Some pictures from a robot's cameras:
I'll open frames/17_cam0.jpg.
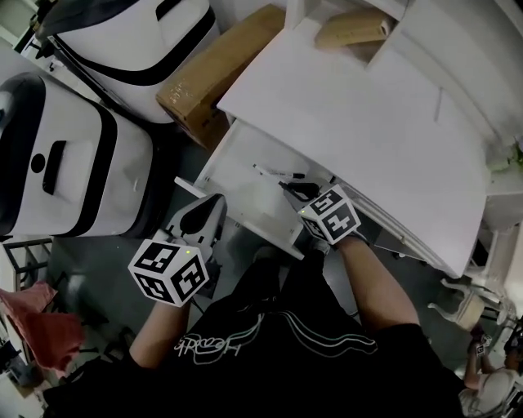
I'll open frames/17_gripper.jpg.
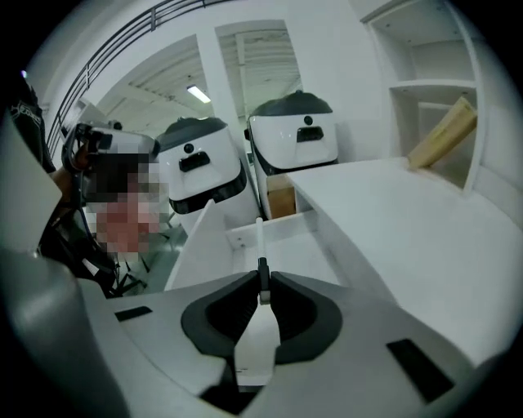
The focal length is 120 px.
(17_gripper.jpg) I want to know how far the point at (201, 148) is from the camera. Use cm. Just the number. 59.3
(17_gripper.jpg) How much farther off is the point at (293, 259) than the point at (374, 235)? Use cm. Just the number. 21.5
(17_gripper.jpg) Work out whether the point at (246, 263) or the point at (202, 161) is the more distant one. point at (202, 161)
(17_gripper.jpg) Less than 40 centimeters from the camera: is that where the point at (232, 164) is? No.
